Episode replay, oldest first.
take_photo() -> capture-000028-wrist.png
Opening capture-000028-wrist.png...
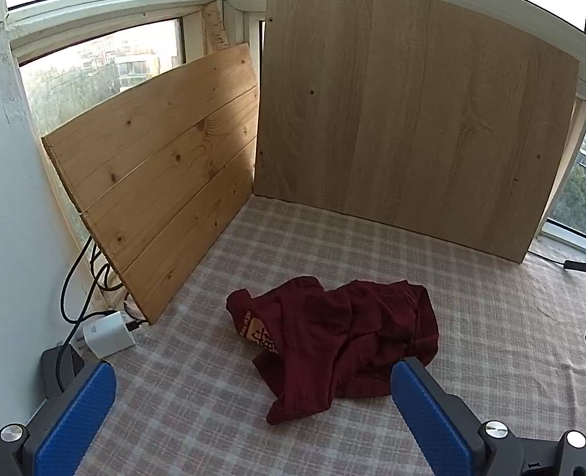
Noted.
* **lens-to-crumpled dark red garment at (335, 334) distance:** 36 cm
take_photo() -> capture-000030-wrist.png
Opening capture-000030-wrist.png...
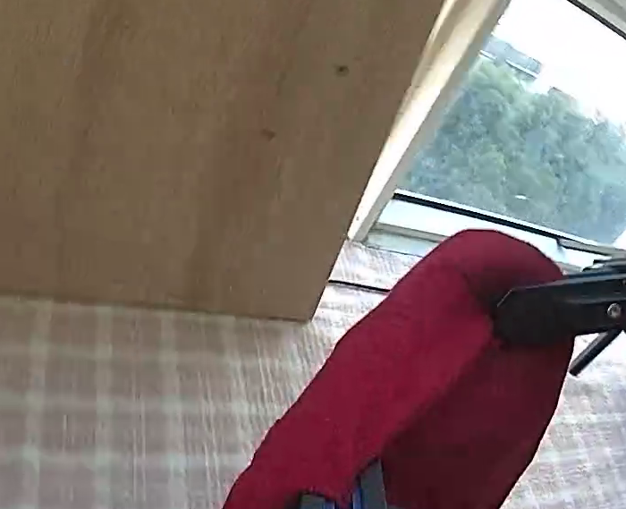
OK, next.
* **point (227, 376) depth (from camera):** 39 cm
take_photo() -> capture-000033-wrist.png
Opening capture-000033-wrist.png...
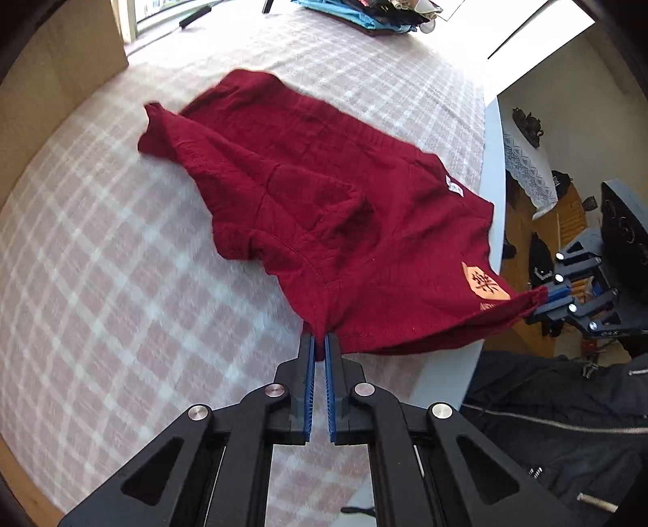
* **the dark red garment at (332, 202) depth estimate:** 20 cm
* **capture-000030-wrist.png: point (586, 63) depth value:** 53 cm
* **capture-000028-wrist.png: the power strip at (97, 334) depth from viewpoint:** 32 cm
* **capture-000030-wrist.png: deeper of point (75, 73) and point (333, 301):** point (333, 301)
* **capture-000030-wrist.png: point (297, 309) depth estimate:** 46 cm
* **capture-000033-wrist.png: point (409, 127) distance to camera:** 27 cm
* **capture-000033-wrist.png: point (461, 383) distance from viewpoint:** 22 cm
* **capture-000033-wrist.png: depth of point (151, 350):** 14 cm
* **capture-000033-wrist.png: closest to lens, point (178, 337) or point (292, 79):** point (178, 337)
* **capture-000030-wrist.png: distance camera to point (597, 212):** 71 cm
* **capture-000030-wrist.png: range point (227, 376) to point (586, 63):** 49 cm
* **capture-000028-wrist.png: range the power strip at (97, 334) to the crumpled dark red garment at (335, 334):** 27 cm
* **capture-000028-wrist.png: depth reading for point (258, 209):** 59 cm
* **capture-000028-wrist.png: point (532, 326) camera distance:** 43 cm
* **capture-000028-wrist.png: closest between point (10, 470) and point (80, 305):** point (10, 470)
